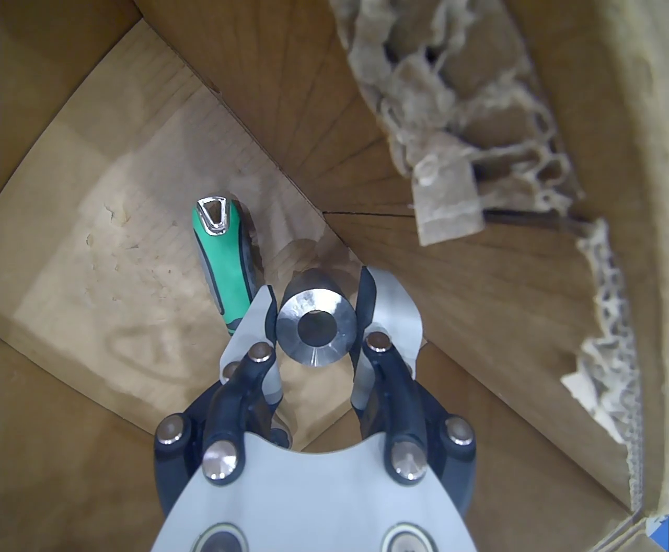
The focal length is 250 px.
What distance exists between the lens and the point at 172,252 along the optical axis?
0.527 ft

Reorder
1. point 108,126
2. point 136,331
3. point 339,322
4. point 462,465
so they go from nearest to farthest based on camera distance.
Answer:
point 462,465 < point 339,322 < point 108,126 < point 136,331

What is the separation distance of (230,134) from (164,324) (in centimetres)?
13.3

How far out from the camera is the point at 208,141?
5.71 inches

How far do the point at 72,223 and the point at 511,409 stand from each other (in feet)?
0.943

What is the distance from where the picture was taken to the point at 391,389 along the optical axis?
0.074 m

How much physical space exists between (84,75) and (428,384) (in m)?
0.293

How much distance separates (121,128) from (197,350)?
0.488 ft

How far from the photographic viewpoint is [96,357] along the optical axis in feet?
0.559

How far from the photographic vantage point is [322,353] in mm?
107

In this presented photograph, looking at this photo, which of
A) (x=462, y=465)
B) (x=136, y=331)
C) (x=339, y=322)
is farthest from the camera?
(x=136, y=331)

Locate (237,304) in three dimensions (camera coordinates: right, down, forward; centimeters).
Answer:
(-5.6, 1.7, 15.4)

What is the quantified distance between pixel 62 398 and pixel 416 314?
23.8cm

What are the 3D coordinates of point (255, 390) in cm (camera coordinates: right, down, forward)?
(-2.2, 3.5, 7.7)

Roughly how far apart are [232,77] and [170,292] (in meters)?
0.136

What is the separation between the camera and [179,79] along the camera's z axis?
5.18 inches

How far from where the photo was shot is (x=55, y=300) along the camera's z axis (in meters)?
0.155

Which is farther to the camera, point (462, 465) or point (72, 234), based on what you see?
point (72, 234)

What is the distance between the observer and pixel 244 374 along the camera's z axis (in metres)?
0.079

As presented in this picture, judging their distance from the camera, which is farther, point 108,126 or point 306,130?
point 108,126

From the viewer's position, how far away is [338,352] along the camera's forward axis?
0.108 m

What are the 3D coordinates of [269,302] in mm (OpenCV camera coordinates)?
(-26, 12, 111)

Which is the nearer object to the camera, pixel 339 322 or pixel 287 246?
pixel 339 322
